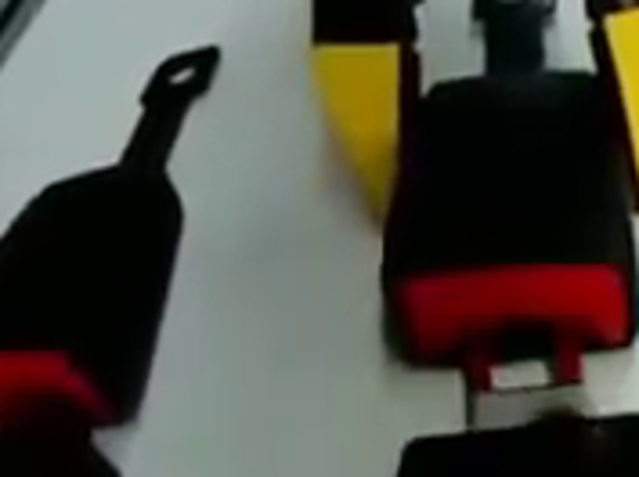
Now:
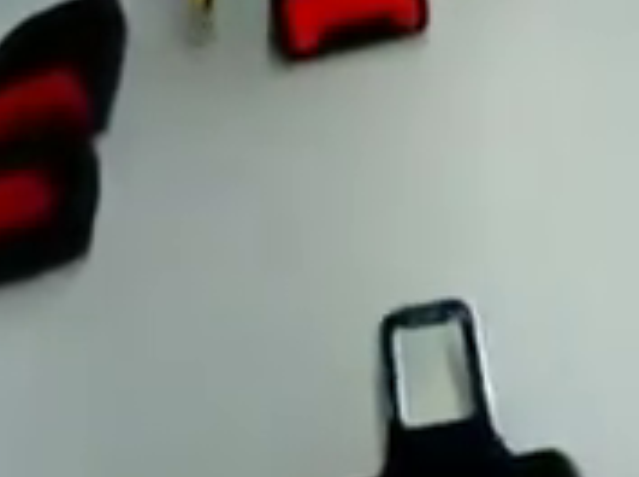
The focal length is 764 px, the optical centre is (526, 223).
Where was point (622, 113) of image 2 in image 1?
out of view
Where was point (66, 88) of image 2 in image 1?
[67, 382]
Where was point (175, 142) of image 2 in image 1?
out of view
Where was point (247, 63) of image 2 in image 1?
[341, 345]
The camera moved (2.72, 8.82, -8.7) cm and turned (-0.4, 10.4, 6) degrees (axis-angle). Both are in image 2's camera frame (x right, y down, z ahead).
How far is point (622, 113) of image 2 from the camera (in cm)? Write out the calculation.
In image 1: out of view, so can't triangulate
Depth by eye ≈ 21.8 cm
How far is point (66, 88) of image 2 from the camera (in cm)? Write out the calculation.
In image 1: (67, 382)
Lens distortion: too large to triangulate
Depth by eye ≈ 20.9 cm
